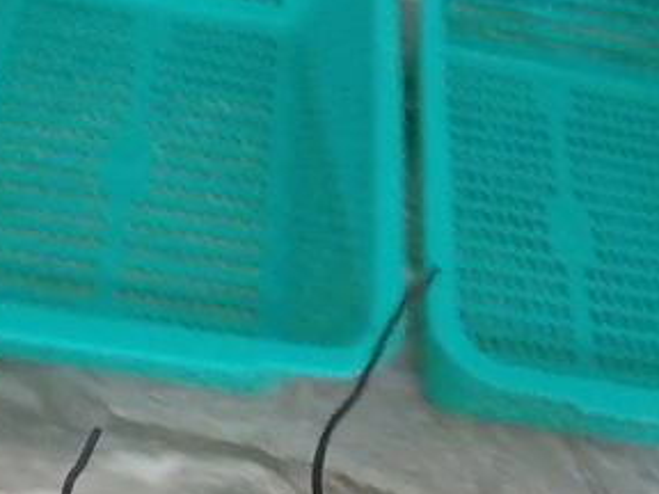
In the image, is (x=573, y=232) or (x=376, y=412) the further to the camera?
(x=573, y=232)

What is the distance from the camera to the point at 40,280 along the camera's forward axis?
0.471 meters

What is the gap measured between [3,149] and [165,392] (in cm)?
17.8

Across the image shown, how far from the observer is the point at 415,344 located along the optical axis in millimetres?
513

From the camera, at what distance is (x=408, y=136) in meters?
0.543

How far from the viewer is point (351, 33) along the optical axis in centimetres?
52.7

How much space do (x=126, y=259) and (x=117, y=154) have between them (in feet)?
0.244

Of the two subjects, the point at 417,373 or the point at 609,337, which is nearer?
the point at 417,373

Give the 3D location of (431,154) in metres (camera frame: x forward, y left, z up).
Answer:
(0.451, -0.047, 0.043)

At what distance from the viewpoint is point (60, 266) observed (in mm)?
478

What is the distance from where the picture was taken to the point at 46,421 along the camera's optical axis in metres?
0.430

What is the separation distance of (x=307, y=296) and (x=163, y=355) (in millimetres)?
129

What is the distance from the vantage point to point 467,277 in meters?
0.545

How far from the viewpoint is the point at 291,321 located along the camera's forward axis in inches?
18.88

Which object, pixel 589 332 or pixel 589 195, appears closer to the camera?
pixel 589 332

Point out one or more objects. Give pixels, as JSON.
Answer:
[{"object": "thin black cable", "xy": [319, 479]}]

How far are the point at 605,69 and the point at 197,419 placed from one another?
39.5 cm

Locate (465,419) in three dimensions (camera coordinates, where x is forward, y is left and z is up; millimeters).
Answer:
(494, -73, -94)
